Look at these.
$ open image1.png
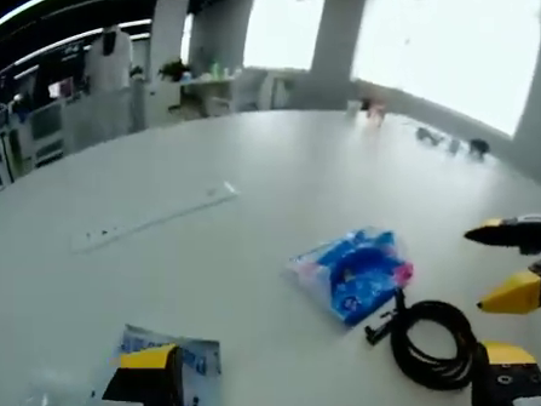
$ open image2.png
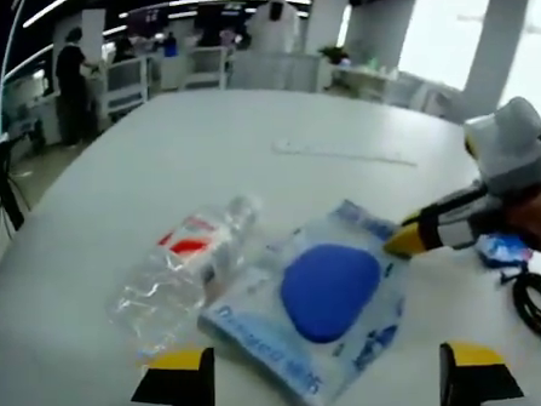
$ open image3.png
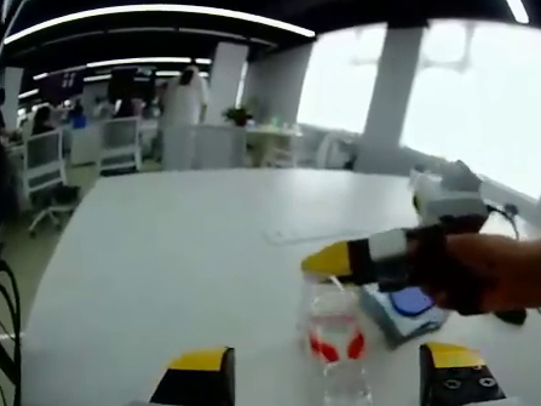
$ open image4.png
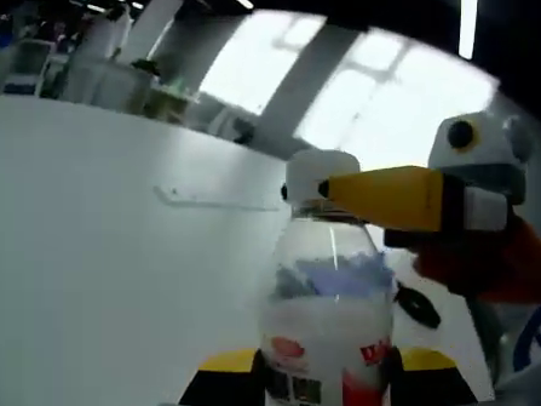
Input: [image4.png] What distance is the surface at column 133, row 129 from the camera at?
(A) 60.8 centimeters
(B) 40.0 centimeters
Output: A
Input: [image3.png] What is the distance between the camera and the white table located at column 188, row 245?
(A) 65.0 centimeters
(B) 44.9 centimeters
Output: B
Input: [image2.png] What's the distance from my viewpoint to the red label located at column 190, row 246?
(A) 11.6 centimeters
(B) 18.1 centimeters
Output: B
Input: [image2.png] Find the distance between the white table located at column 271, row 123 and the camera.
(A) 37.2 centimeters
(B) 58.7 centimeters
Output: B
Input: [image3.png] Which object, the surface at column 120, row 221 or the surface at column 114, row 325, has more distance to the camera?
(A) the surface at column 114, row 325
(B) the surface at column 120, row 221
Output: B
